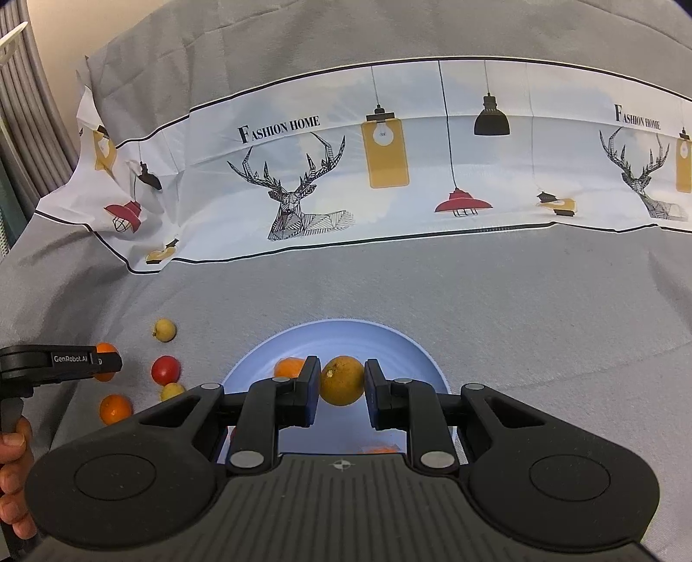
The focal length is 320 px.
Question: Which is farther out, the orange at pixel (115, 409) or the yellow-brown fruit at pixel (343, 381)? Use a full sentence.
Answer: Of the orange at pixel (115, 409) and the yellow-brown fruit at pixel (343, 381), the one sitting further away is the orange.

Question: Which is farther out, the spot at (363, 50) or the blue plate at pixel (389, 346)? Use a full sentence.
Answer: Of the spot at (363, 50) and the blue plate at pixel (389, 346), the one sitting further away is the spot at (363, 50).

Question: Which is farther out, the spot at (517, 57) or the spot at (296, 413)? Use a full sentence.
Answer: Of the spot at (517, 57) and the spot at (296, 413), the one sitting further away is the spot at (517, 57).

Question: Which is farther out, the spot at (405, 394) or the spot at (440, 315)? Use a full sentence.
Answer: Of the spot at (405, 394) and the spot at (440, 315), the one sitting further away is the spot at (440, 315).

